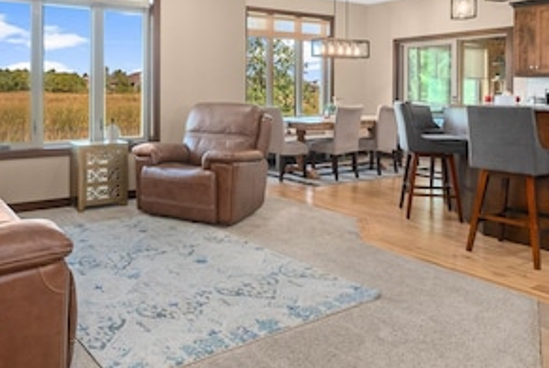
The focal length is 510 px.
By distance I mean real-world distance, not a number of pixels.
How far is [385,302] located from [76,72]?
3.59m

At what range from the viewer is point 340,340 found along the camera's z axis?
251 centimetres

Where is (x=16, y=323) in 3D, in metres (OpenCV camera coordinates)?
(-0.85, 0.45, 1.63)

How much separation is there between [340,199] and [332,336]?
3.15 metres

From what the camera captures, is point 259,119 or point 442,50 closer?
point 259,119

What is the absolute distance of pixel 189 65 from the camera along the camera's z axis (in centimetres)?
546

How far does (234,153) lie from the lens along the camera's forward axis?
428cm

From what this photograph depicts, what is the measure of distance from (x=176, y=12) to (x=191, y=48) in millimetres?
432

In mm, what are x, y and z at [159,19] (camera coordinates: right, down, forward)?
(-1237, -1761, 5091)

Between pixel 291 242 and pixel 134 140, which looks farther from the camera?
pixel 134 140

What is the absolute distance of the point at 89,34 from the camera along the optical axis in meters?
4.78

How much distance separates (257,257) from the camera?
3557 mm

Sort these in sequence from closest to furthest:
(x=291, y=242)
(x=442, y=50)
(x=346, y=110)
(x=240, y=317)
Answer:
(x=240, y=317) < (x=291, y=242) < (x=346, y=110) < (x=442, y=50)

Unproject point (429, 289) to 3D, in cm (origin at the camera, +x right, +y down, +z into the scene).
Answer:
(84, 57, 318)

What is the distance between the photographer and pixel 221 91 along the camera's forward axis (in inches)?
230

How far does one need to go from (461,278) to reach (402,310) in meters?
0.70

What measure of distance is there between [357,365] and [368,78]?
7700mm

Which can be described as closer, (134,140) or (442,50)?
(134,140)

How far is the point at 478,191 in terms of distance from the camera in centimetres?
391

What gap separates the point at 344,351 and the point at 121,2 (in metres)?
4.04

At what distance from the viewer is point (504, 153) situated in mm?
3679

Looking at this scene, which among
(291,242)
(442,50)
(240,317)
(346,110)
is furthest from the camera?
(442,50)

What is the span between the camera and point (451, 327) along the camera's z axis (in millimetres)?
2726
